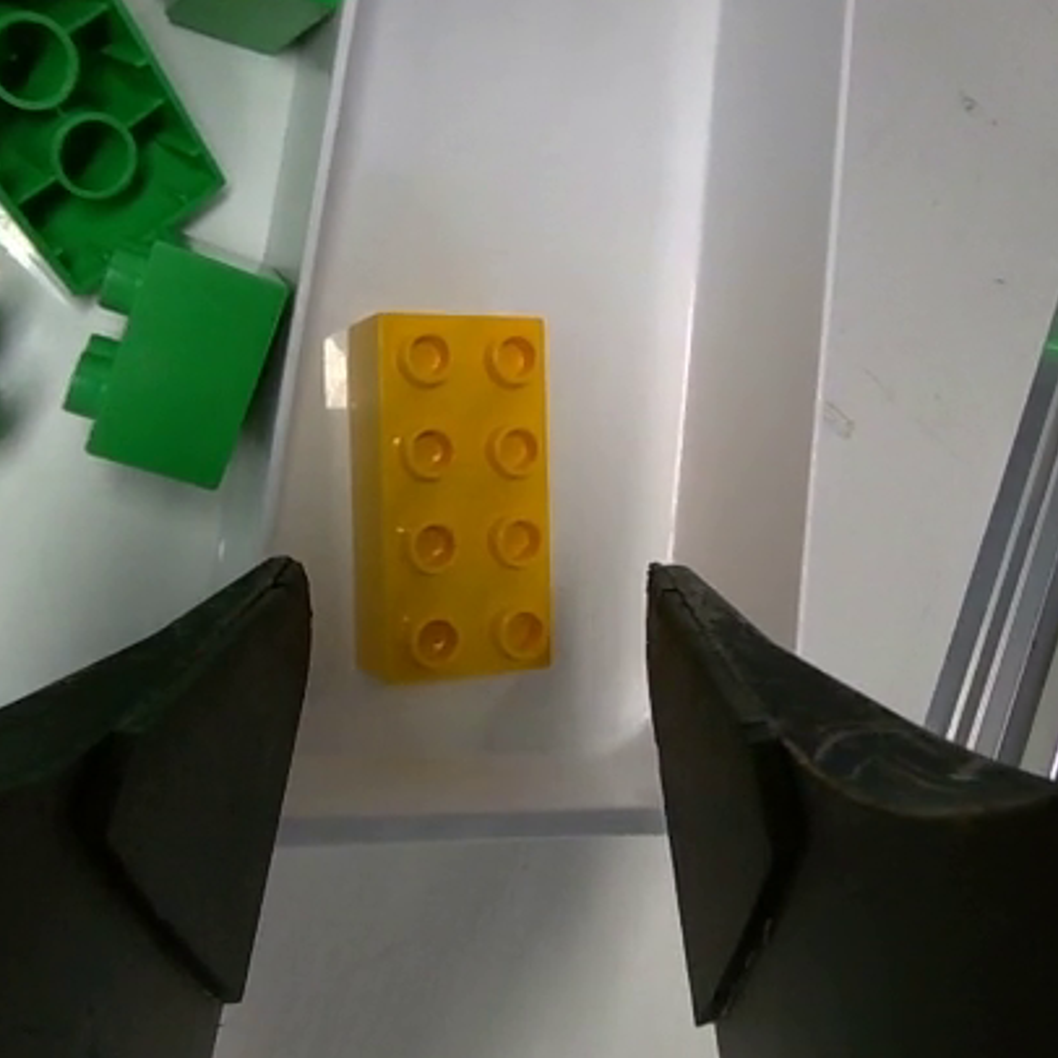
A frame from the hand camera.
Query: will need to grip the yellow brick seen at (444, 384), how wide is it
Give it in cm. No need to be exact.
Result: 3 cm
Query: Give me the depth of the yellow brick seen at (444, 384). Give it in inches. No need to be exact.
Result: 7 in
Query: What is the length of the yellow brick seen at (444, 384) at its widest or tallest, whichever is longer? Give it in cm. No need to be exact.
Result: 6 cm
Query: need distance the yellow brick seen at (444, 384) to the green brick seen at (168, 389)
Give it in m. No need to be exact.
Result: 0.05 m
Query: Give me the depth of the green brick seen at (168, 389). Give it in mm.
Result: 145 mm
